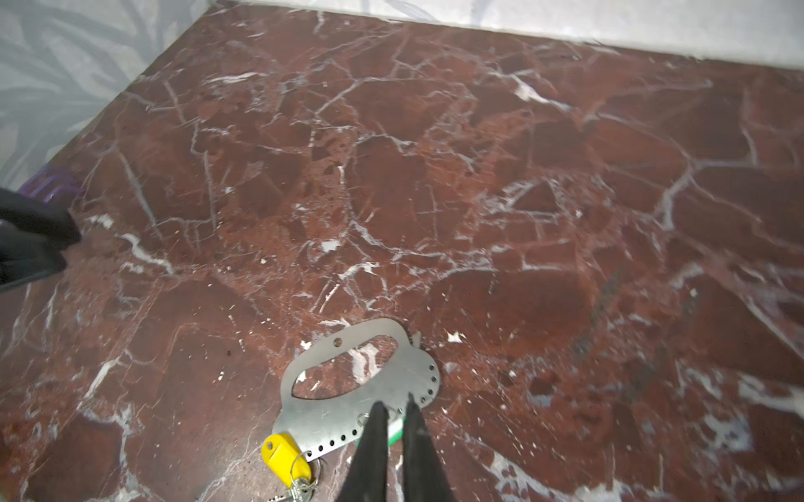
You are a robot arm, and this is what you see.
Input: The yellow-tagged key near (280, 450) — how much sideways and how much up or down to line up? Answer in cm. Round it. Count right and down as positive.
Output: -9, 15
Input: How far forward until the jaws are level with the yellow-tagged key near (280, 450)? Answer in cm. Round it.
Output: 8
